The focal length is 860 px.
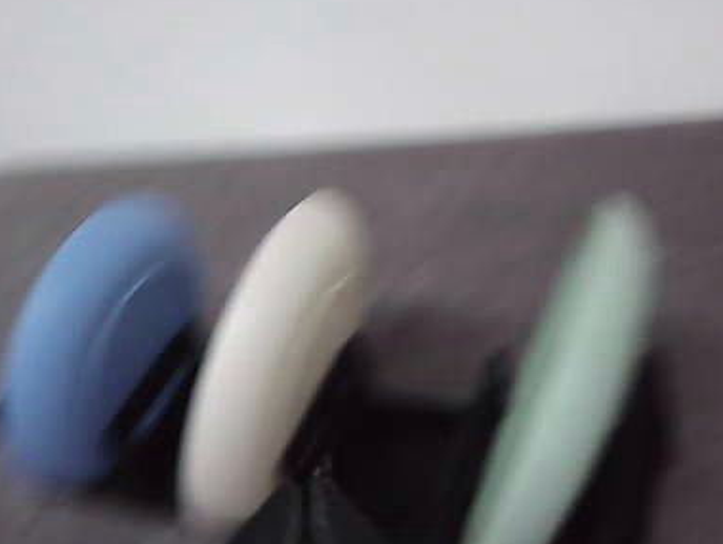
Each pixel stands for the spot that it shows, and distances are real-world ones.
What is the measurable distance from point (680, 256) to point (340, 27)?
38.2 centimetres

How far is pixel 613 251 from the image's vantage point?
1.167ft

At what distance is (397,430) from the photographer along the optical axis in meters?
0.55

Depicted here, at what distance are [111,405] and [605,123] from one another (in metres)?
0.50

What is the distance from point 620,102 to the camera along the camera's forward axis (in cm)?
77.1

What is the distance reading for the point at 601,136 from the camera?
0.77 m

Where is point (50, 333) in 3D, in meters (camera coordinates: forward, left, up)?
(0.453, 0.167, -0.033)

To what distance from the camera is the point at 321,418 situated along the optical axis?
50.6 cm

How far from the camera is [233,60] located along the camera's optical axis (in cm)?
88.4

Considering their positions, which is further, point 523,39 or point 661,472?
point 523,39

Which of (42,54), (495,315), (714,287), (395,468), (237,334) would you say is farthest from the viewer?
(42,54)

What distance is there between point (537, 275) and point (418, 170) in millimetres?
208

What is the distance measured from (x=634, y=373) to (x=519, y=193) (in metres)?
0.30

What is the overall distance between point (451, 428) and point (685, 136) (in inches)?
13.94

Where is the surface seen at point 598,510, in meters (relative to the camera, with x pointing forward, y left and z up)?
(0.391, -0.105, -0.107)

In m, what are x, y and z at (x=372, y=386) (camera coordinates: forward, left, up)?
(0.598, -0.008, -0.080)

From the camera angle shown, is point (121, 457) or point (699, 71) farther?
point (699, 71)

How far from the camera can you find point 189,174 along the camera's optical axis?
93.9 centimetres

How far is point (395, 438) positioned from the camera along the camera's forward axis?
1.791 ft

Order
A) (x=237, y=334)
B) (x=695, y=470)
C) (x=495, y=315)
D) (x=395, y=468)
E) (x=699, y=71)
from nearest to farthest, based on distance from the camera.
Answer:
1. (x=237, y=334)
2. (x=695, y=470)
3. (x=395, y=468)
4. (x=495, y=315)
5. (x=699, y=71)

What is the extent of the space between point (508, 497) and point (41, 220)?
2.499ft

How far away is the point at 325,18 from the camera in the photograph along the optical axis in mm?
817

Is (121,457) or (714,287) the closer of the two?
(121,457)
